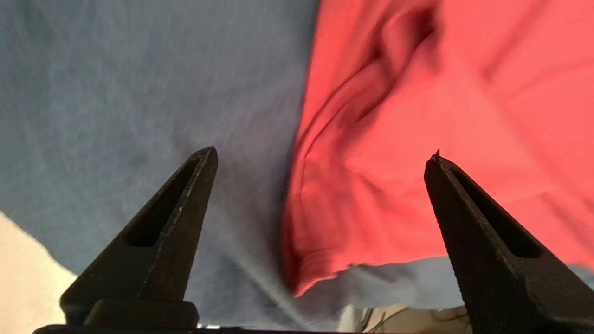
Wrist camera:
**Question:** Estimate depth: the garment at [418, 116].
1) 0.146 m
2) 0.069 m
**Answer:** 1

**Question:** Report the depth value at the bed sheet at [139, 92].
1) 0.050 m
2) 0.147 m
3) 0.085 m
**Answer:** 2

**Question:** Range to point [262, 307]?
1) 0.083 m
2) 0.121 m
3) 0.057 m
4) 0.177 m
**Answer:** 4

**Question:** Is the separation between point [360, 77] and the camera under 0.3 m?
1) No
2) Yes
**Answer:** 2

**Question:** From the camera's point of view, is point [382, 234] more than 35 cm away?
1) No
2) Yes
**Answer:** 1

